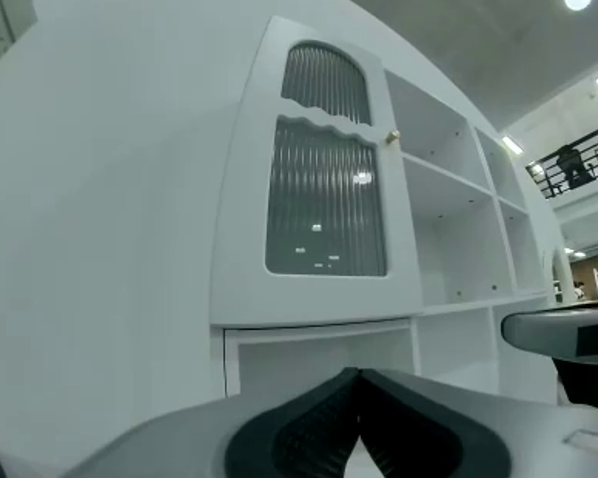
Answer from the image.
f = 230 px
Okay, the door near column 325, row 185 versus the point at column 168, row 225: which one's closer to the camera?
door near column 325, row 185
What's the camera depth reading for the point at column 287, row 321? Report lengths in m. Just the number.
0.259
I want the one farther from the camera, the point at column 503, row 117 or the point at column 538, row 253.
point at column 503, row 117
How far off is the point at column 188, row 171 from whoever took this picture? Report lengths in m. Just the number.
0.547
